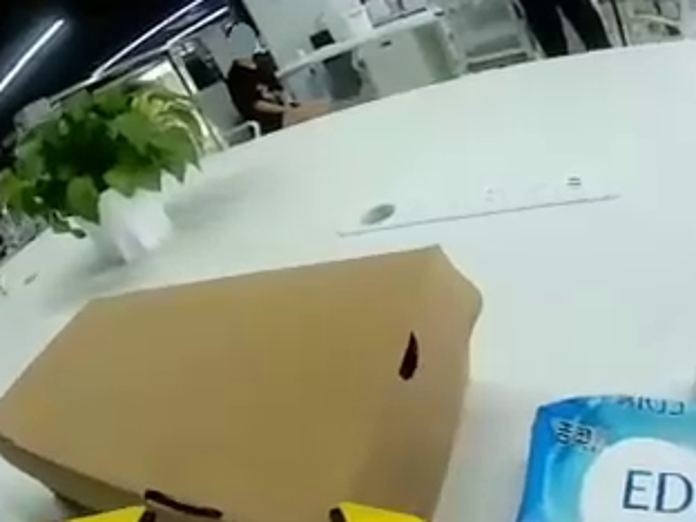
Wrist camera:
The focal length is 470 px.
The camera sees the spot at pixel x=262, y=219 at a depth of 64.7 cm.
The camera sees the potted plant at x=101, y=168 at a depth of 63.0 cm.
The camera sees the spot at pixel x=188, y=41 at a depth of 545.3 cm.
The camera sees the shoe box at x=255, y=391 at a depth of 18.4 cm.
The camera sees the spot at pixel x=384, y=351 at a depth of 17.9 cm.
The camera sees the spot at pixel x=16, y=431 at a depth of 21.8 cm.
